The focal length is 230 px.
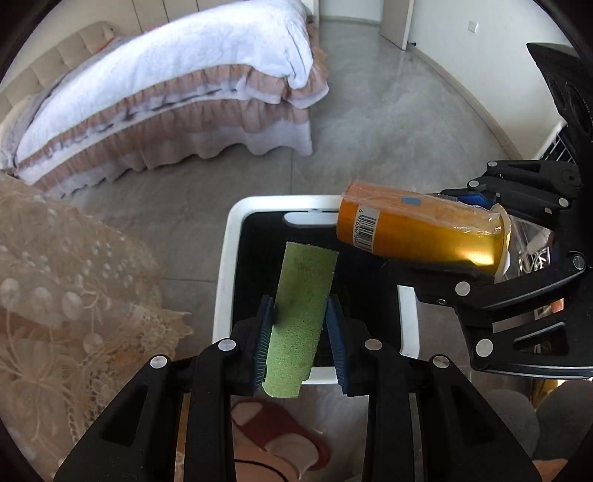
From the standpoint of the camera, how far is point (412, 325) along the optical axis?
196mm

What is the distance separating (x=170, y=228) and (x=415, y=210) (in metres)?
0.664

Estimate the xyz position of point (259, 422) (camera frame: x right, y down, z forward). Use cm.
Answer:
(-7.7, 34.9, 35.7)

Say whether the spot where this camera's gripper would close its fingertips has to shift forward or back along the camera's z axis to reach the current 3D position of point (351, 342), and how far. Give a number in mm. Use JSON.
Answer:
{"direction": "back", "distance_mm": 52}

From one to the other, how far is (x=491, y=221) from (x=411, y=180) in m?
0.651

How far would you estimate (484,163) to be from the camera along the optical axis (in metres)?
0.687

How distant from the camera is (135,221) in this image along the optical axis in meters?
0.623

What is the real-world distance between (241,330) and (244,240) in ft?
0.596

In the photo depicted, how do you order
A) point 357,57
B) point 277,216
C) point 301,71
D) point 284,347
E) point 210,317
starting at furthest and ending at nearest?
point 357,57 → point 210,317 → point 301,71 → point 277,216 → point 284,347

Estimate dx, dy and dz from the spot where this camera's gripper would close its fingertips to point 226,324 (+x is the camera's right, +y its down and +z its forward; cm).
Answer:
(-6.9, 3.9, 7.7)

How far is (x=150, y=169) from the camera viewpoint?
0.699 meters

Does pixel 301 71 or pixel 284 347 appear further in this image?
pixel 301 71

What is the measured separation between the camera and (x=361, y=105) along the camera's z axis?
2.704 feet

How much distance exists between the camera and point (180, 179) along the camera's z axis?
677 millimetres

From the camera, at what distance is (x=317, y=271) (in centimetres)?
10.6

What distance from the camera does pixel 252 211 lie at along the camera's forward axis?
0.860 feet

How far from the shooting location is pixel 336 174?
64.9cm

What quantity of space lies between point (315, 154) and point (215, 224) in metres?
0.381

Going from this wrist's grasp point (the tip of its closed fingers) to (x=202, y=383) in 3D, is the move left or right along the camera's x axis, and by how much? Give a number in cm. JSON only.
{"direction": "left", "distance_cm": 2.8}

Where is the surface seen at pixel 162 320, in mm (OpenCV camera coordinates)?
(-166, 88, 235)

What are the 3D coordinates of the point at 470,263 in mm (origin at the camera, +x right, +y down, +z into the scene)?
(78, 7, 82)

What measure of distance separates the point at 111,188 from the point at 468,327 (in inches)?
43.72

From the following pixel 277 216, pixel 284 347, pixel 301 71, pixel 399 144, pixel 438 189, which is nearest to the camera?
pixel 284 347

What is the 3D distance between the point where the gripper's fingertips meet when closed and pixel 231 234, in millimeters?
147

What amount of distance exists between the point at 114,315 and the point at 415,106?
1.264m

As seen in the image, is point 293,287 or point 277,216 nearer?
point 293,287

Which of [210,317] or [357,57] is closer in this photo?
[210,317]
